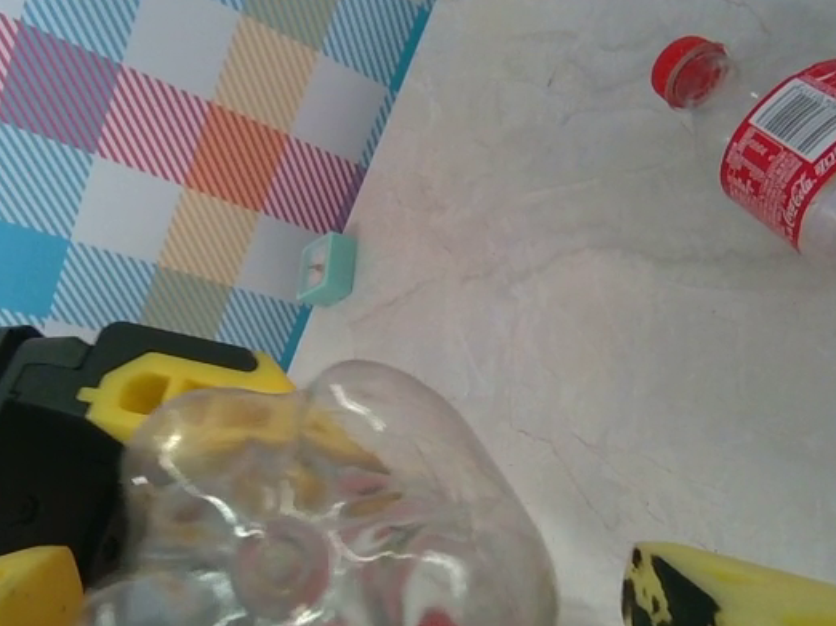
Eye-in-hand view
Which way should the gripper move sideways to back away from the red cap at pixel <691, 66>, left or right, from the camera's view?
[A] left [B] right
[A]

Judged from the camera's view, is the sentence 'the red cap at pixel <691, 66> is not on the gripper's left' false or true?
[A] false [B] true
[B]

If you stood in front of the camera facing into its lens, which hand would be on the side of the red-labelled bottle at pixel <775, 120>: left or right?
[A] left [B] right
[A]

